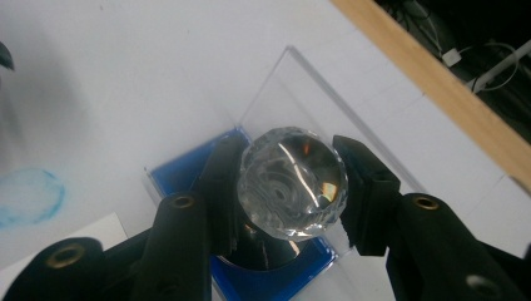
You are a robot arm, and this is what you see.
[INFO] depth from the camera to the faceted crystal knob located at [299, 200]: 83 mm
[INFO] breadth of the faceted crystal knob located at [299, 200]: 34 mm
